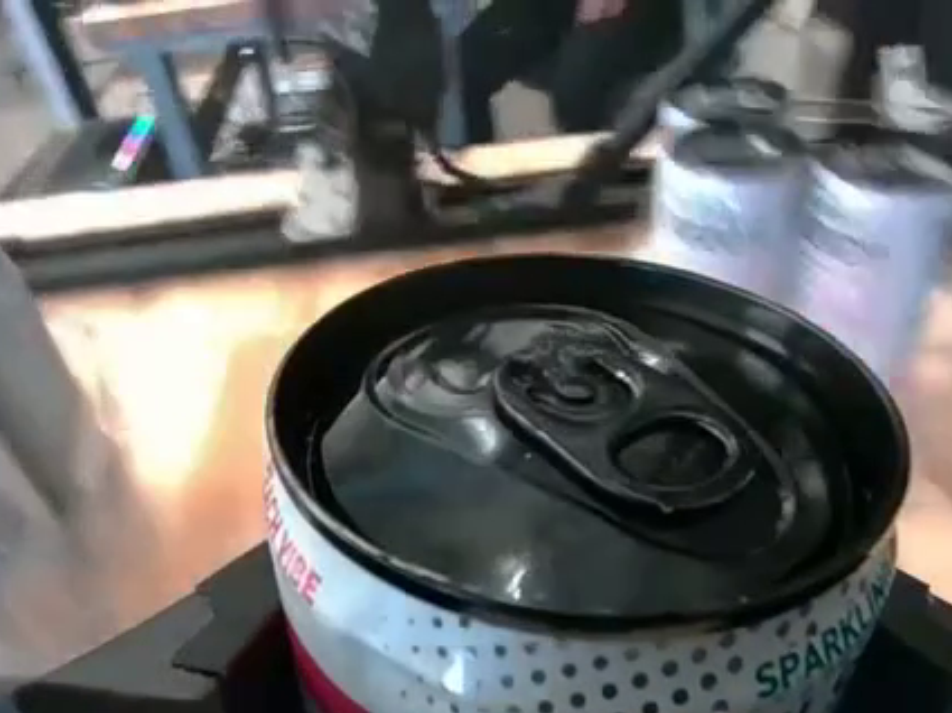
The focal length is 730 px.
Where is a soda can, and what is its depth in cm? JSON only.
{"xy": [892, 189], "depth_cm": 24.9}
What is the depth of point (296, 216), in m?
0.58
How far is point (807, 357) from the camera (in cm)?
8.4
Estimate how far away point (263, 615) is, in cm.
6.9
